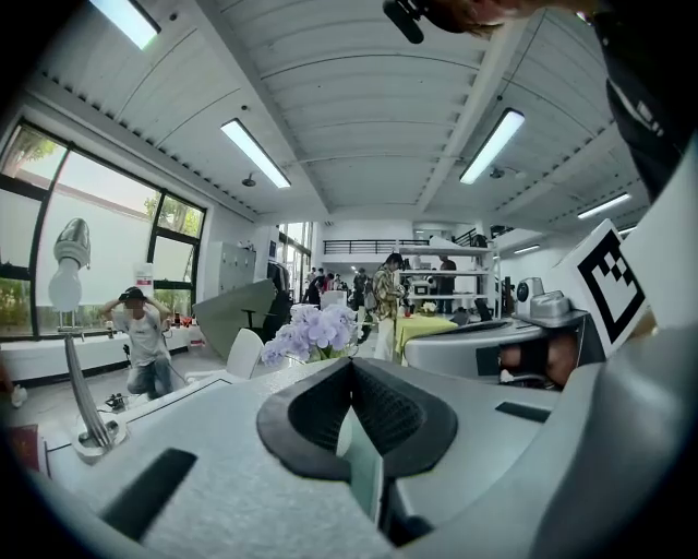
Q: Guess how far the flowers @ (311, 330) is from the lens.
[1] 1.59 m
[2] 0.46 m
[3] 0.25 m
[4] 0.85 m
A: 3
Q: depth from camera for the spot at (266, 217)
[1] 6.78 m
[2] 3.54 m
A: 2
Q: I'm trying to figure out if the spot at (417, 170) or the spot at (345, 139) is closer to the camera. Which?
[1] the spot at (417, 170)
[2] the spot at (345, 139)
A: 2
